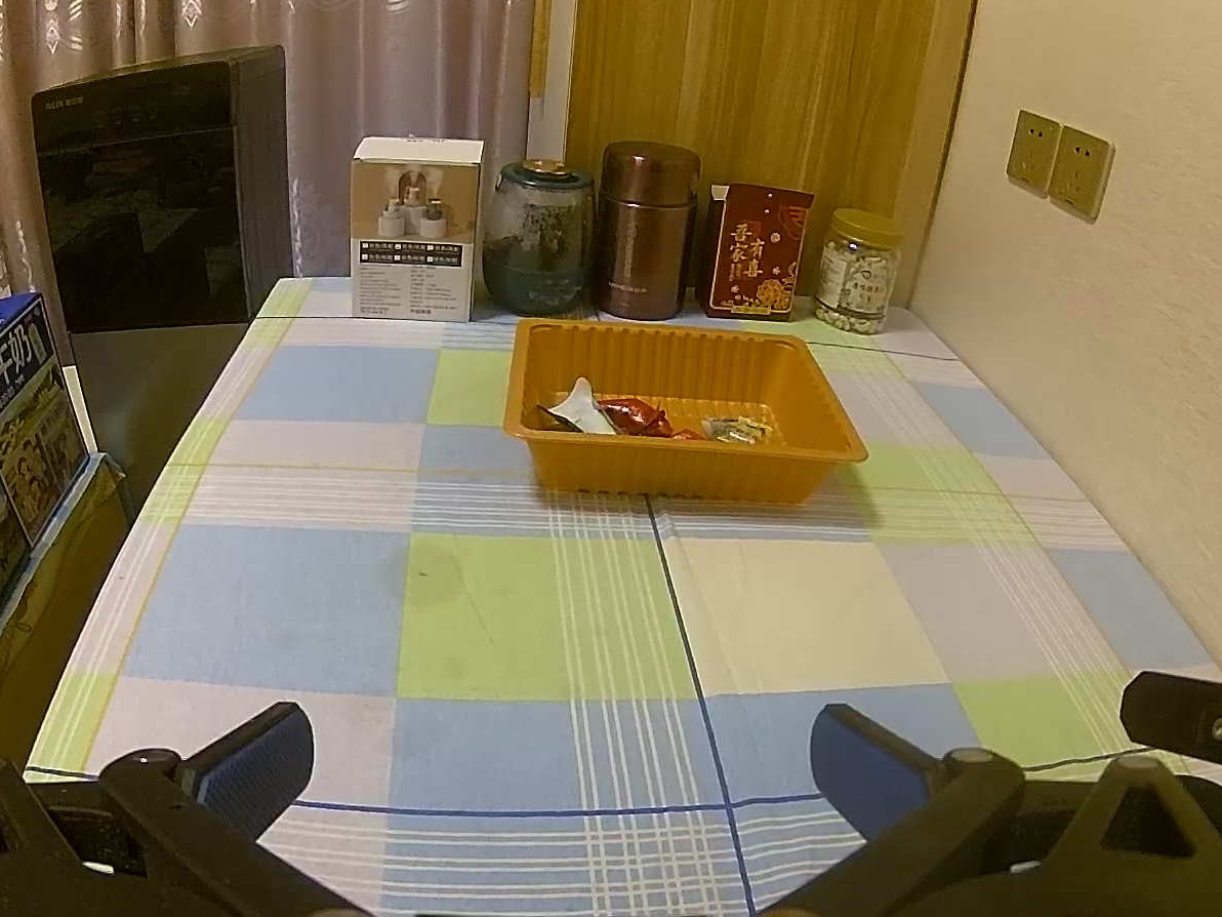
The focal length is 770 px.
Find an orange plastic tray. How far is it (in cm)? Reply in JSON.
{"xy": [694, 372], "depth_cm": 70.8}
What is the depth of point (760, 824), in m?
0.37
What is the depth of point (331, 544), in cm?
51.8
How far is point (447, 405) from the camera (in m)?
0.68
